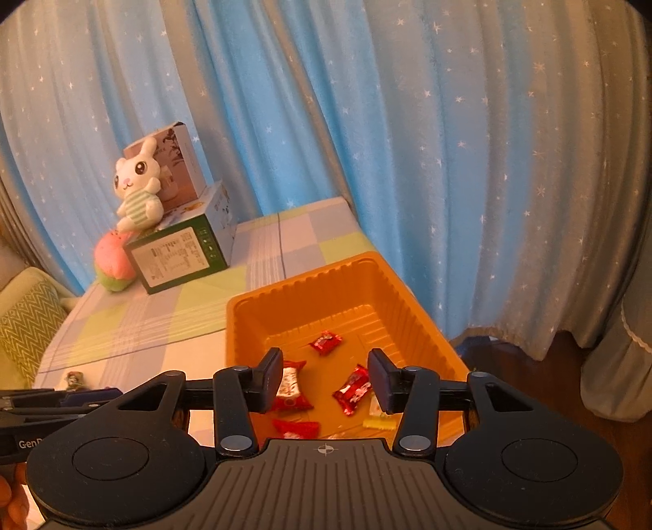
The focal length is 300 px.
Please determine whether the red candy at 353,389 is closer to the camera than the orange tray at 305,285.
yes
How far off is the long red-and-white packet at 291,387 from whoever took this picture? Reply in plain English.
The camera is separated from the long red-and-white packet at 291,387 by 31.0 cm.
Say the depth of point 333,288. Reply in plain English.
Point 333,288 appears at a camera distance of 41.3 cm.
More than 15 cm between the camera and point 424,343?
yes
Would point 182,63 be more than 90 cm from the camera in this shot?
no
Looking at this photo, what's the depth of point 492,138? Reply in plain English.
From the lens, point 492,138 is about 67.1 cm away.
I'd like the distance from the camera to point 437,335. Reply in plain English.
From the lens, point 437,335 is about 27.3 cm away.
